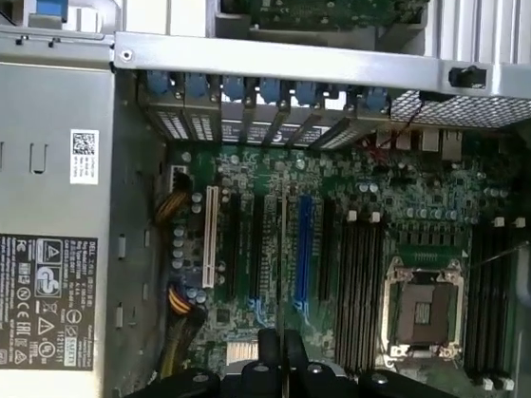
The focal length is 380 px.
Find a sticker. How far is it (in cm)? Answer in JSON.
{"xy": [41, 275], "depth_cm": 17.5}
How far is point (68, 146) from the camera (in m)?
0.17
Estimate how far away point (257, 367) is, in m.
0.11
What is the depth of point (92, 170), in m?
0.18
